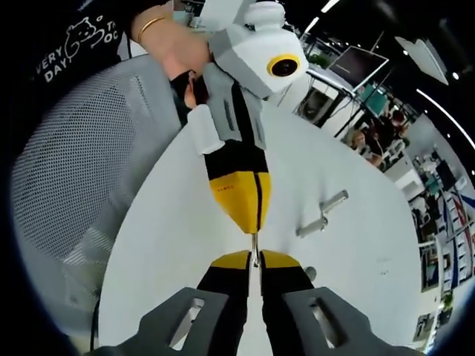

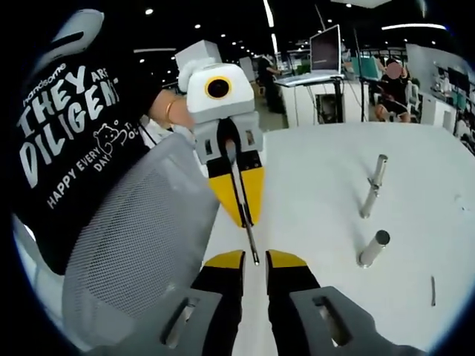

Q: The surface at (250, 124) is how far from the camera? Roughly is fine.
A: 17 centimeters.
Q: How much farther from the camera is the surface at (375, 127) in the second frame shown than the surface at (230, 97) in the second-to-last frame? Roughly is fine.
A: 31 centimeters.
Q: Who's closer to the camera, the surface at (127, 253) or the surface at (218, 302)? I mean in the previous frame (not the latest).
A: The surface at (218, 302).
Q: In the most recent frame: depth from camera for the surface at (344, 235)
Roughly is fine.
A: 19 centimeters.
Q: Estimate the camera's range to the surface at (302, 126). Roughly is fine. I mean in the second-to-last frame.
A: 46 centimeters.
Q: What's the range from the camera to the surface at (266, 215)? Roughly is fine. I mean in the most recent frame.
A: 27 centimeters.
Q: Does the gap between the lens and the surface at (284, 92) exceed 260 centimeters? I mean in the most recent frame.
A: No.
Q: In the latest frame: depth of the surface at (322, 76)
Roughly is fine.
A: 46 centimeters.
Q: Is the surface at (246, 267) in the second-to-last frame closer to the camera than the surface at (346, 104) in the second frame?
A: Yes.
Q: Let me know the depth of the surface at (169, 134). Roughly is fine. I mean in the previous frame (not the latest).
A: 28 centimeters.
